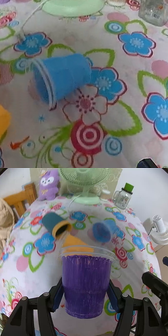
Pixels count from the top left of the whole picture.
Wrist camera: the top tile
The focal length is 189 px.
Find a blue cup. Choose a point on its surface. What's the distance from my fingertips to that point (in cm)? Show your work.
Where the fingertips would meet: pixel (59, 158), depth ≈ 12.9 cm
Blue cup: pixel (61, 80), depth ≈ 24.8 cm
Ahead = object depth − fingertip depth = 24.8 − 12.9 = 11.9 cm
Right of the fingertips ≈ 0.5 cm
Down from the fingertips ≈ -7.0 cm
Distance = √(ahead² + right² + down²) = √(11.9² + 0.5² + (-7.0)²) = 13.8 cm
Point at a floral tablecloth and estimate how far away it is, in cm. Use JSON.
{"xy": [119, 142], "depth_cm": 24.9}
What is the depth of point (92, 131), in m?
0.261
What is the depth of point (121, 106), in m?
0.280
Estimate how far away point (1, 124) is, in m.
0.246
